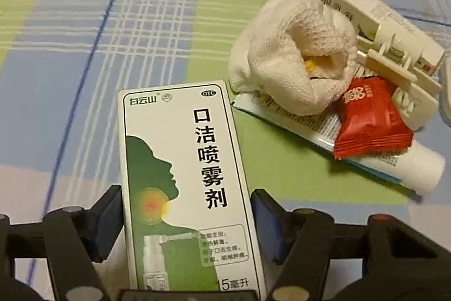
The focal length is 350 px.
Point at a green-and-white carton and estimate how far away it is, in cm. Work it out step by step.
Pixel: (188, 218)
Endpoints: (124, 202), (246, 190)
Span in pixels = √((246 - 124)² + (202 - 190)²) = 123 px
Real span ≈ 5.1 cm
Depth = focal length × real span / span in pixels = 350 × 5.1 / 123 = 14.5 cm
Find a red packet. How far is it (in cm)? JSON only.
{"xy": [372, 127], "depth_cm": 17.2}
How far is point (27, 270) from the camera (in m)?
0.171
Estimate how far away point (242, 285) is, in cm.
12.5
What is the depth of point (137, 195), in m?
0.143
